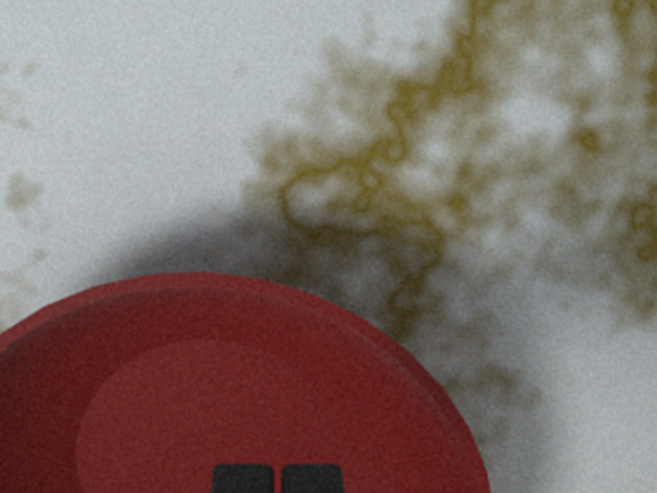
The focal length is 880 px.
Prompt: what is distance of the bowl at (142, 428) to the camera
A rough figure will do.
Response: It's about 23 centimetres away.

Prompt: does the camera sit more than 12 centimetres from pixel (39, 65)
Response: yes

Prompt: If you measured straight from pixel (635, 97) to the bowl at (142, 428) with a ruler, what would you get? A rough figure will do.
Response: It's about 15 centimetres.

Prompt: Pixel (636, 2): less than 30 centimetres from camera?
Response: yes

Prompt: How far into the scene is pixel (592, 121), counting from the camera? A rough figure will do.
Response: It's 21 centimetres away.

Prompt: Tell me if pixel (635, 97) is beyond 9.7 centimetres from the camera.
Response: yes

